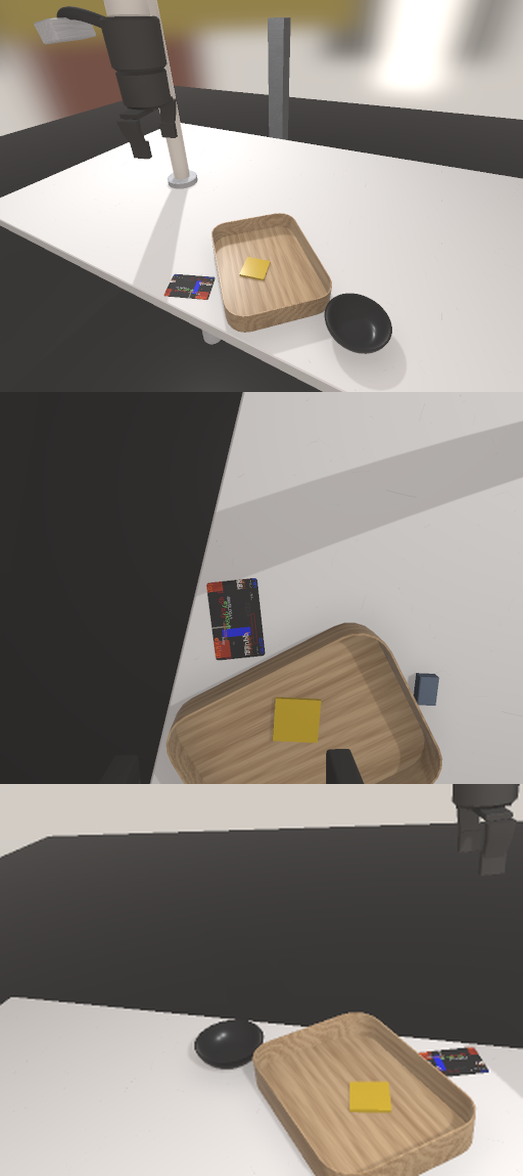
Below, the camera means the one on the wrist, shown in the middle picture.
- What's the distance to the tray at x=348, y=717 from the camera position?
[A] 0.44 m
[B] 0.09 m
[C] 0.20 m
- A
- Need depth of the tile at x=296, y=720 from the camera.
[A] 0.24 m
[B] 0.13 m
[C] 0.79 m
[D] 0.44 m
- D
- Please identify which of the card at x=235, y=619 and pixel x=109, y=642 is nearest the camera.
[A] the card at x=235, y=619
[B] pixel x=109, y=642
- A
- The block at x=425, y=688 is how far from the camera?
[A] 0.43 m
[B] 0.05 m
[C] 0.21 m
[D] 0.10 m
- A
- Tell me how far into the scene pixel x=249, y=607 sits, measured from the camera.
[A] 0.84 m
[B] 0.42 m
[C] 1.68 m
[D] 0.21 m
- B
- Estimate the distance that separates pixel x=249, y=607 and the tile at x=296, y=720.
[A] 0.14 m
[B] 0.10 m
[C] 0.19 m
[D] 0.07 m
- A
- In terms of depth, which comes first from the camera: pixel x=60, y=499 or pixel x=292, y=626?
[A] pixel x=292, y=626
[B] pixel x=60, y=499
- A
